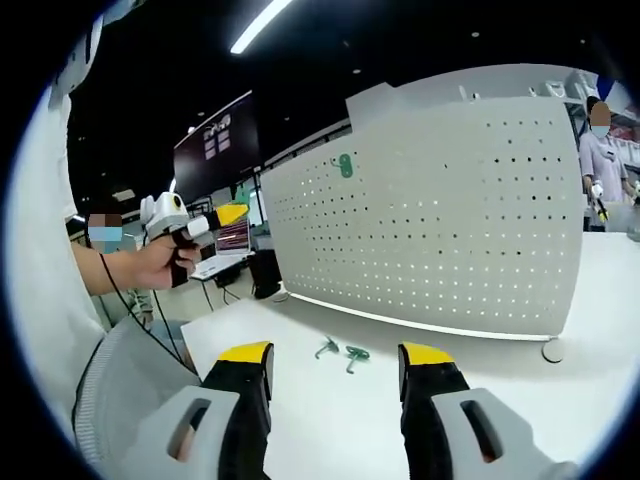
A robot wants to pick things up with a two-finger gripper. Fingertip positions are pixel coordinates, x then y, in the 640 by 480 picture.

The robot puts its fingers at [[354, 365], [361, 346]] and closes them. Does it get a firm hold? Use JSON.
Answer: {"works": true}

